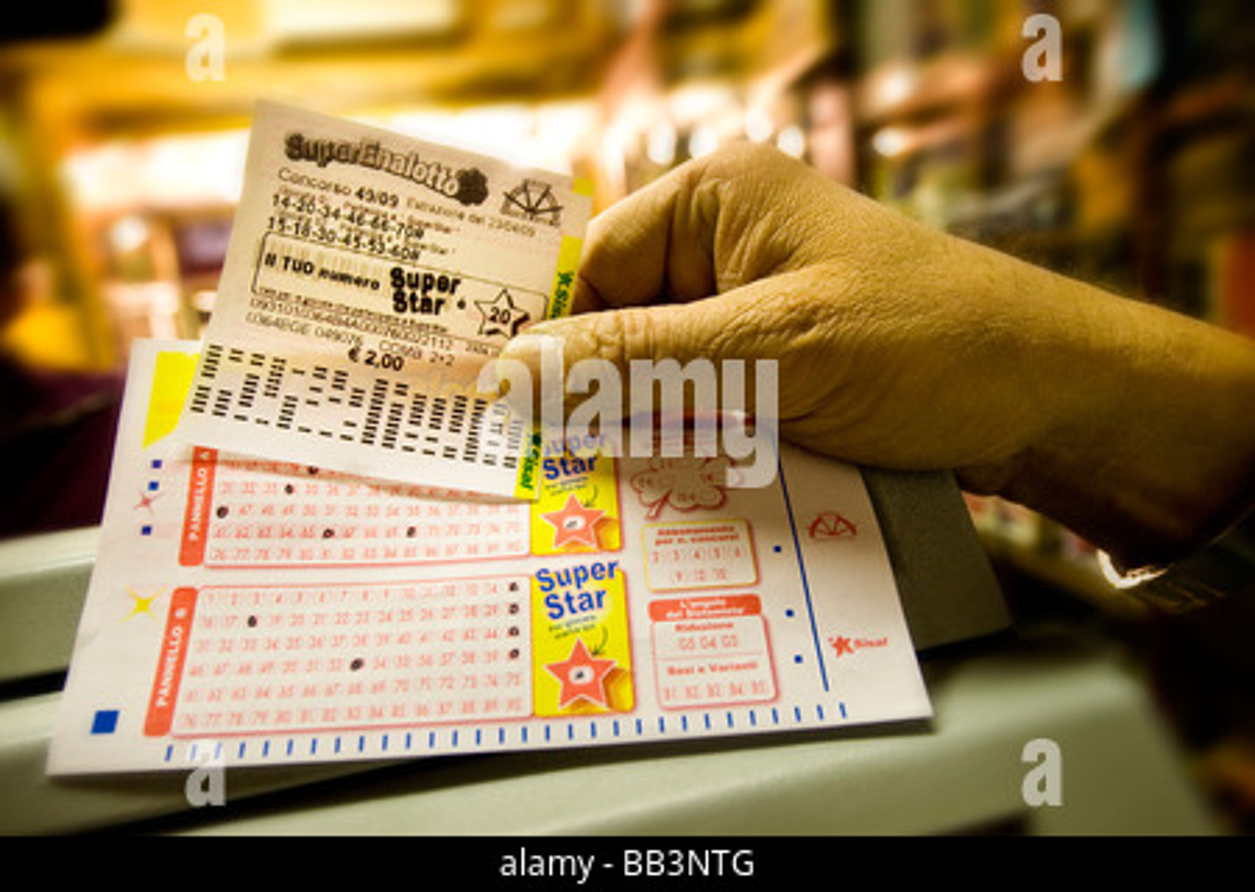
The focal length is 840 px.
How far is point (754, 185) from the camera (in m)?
0.204
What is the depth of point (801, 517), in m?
0.182
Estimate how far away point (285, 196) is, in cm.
17.5
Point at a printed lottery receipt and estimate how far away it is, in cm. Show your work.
Pixel: (380, 305)
Endpoints: (260, 455), (495, 160)
Apparent size = √((495 - 260)² + (455 - 160)²) = 377 px
True size ≈ 8.0 cm
Distance from the camera = focal length · true size / apparent size = 840 · 8.0 / 377 = 17.8 cm
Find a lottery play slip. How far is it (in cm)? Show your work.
Pixel: (425, 536)
Endpoints: (124, 411), (918, 670)
Apparent size = √((918 - 124)² + (670 - 411)²) = 835 px
True size ≈ 17.0 cm
Distance from the camera = focal length · true size / apparent size = 840 · 17.0 / 835 = 17.1 cm
